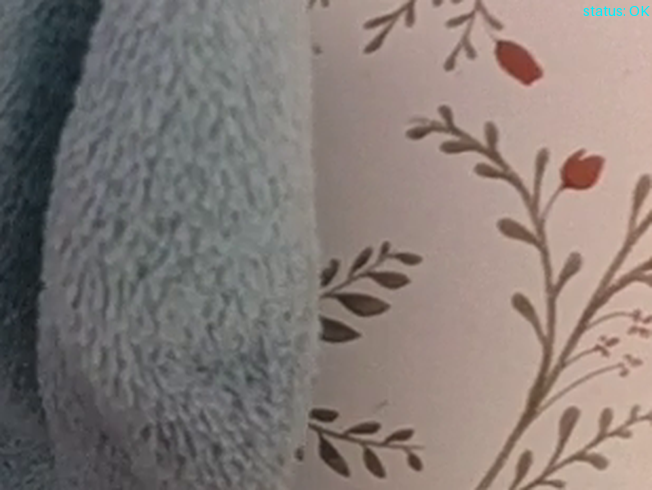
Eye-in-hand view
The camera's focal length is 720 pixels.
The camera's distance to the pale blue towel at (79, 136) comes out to eight centimetres.
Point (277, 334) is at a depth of nine centimetres.
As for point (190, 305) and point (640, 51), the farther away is point (640, 51).
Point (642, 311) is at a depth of twelve centimetres.
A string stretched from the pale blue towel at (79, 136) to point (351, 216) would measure six centimetres.
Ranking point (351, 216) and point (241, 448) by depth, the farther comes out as point (351, 216).
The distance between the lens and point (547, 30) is thirteen centimetres.
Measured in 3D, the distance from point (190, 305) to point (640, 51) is ten centimetres.
